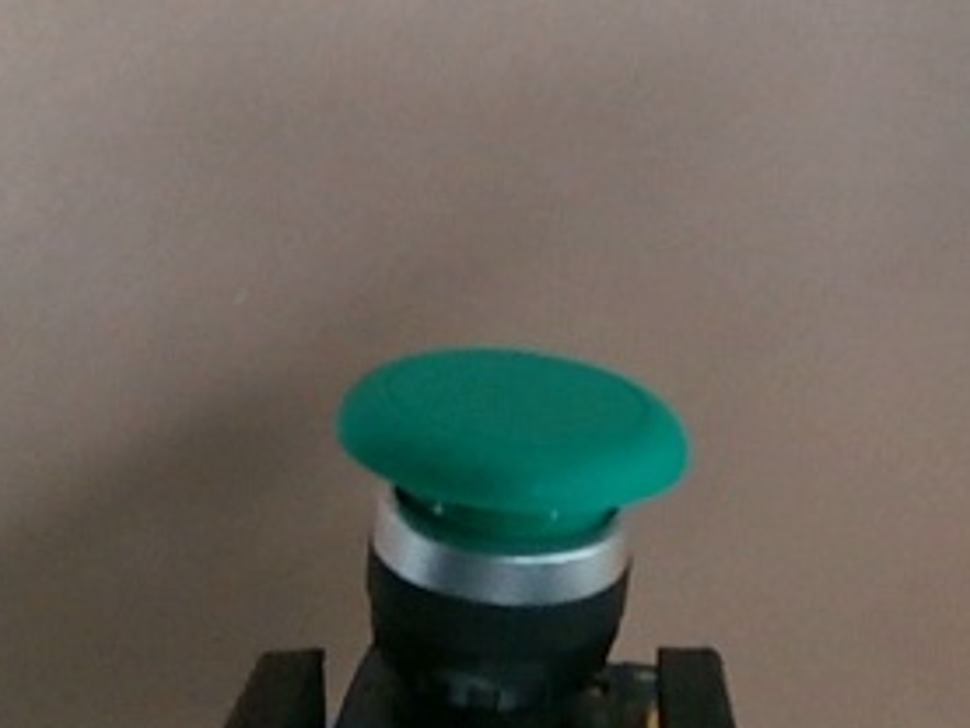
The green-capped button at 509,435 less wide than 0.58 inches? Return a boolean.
false
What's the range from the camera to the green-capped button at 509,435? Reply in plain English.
The green-capped button at 509,435 is at a depth of 14 centimetres.
